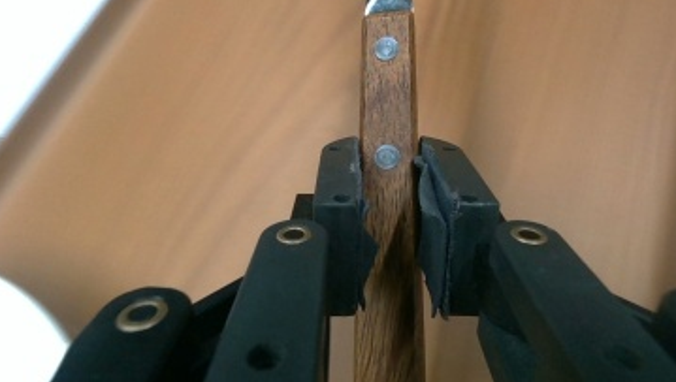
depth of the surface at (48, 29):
9.6 in
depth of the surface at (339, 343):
4.8 in
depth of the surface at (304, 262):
2.7 in
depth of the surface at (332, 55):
7.0 in
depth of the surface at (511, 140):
5.6 in
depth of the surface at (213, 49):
7.7 in
